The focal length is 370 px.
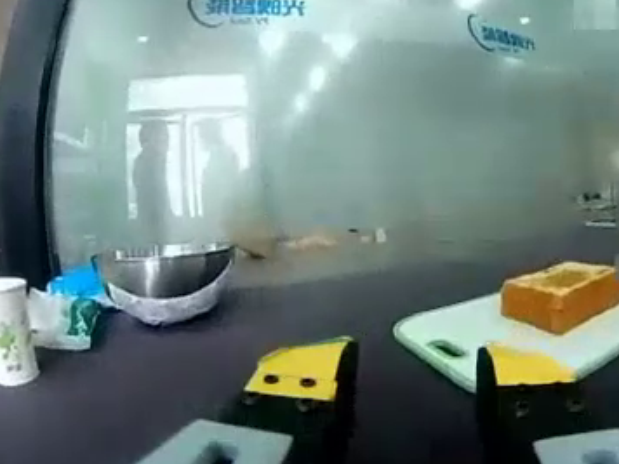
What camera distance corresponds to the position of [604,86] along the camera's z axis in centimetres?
87.2

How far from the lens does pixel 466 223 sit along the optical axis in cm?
76.7

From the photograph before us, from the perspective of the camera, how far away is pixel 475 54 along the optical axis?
752 millimetres

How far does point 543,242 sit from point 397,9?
62.5 cm

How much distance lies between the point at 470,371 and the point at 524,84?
34.38 inches

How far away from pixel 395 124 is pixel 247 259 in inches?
15.83

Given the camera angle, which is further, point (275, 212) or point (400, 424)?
point (275, 212)

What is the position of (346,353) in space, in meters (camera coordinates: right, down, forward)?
(0.010, 0.037, 0.108)

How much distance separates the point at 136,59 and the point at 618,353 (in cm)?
81.4

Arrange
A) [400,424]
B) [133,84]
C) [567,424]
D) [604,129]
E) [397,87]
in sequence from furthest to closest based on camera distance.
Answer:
[604,129] → [397,87] → [133,84] → [400,424] → [567,424]

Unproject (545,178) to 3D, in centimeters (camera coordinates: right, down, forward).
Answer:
(61.6, -13.4, 81.5)

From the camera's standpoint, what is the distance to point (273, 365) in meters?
0.099

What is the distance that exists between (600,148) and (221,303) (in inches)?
45.58

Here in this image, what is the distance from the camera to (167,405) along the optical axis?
0.234m

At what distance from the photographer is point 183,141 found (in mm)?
637

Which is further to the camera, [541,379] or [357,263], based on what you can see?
[357,263]

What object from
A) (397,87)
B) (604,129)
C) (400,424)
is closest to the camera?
(400,424)

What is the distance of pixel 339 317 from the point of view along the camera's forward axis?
42.6cm

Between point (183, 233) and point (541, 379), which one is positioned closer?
point (541, 379)

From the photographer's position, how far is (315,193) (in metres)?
0.695

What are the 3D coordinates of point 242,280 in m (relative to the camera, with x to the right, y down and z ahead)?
(-0.127, 0.090, 0.673)

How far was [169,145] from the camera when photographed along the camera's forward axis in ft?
2.075

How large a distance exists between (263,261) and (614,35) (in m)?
1.481
